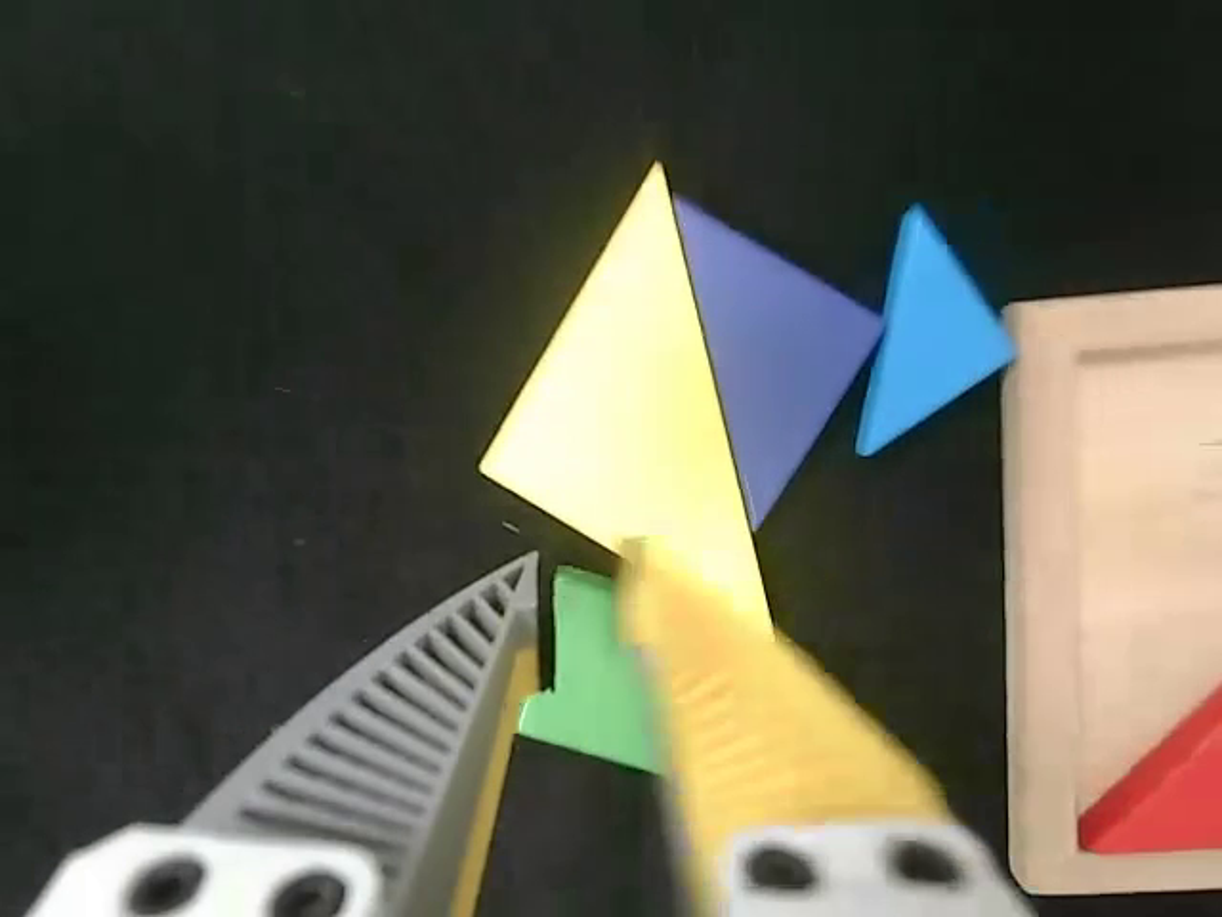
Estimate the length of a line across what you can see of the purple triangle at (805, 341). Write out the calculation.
Real span ≈ 3.2 cm
Edges: (713, 364), (880, 324)
Apparent span = √((880 - 713)² + (364 - 324)²) = 172 px
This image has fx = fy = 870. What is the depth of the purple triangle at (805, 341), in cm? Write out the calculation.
Distance from the camera = focal length × real span / apparent span = 870 × 3.2 / 172 = 16.2 cm
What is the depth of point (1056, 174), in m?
0.17
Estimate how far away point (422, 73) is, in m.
0.17
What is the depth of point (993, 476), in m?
0.17
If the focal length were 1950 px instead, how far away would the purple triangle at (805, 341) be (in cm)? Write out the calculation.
Distance from the camera = focal length × real span / apparent span = 1950 × 3.2 / 172 = 36.3 cm
